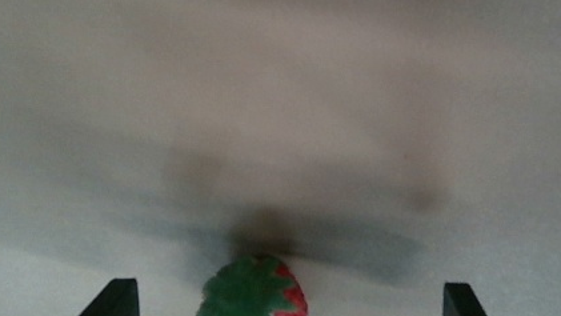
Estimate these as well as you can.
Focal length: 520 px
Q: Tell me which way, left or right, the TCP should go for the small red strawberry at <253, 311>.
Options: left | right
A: left
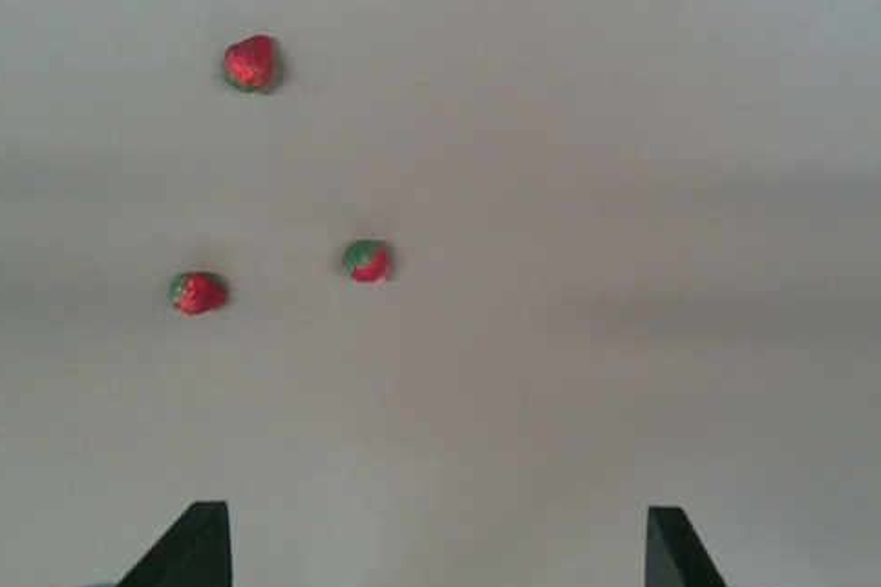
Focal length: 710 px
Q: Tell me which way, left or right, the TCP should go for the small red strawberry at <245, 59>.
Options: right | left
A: left
